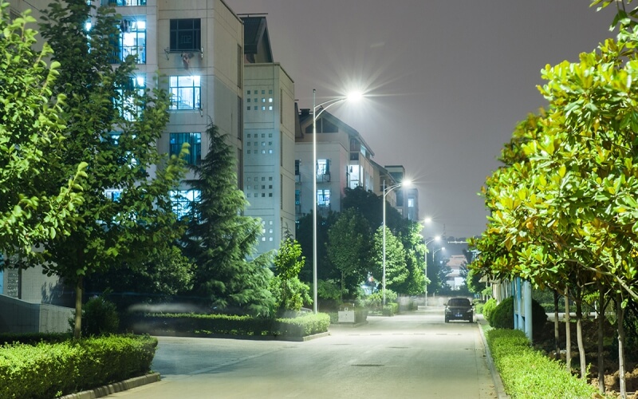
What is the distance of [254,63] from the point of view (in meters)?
63.8

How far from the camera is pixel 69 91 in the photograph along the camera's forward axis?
703 inches

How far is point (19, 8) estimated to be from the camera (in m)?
31.6

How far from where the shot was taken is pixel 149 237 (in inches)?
733

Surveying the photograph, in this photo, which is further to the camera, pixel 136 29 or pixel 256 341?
pixel 136 29

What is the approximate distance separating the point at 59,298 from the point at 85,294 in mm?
4511

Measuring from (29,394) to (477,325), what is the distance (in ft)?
145

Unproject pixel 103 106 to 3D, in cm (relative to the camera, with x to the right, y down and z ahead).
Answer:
(-447, -193, 1823)

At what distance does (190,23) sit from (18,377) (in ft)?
137

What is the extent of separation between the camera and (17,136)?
14.1 meters

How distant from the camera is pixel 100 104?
18062mm

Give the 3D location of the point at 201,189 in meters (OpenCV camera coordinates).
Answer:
(-5.99, -0.51, 44.75)

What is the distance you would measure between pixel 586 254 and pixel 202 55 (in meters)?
44.7

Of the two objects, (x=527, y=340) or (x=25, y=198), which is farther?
(x=527, y=340)

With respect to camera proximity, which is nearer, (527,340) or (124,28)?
(527,340)

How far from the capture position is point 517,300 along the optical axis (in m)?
30.9

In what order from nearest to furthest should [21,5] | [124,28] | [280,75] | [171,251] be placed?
[171,251] → [21,5] → [124,28] → [280,75]

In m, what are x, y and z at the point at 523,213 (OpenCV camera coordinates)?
(2.13, 0.15, 9.15)

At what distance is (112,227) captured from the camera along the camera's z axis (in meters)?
18.2

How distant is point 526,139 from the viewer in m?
16.3

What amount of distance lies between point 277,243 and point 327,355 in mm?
32940

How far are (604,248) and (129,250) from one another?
11.3 meters

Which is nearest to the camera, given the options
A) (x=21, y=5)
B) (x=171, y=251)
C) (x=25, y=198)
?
(x=25, y=198)
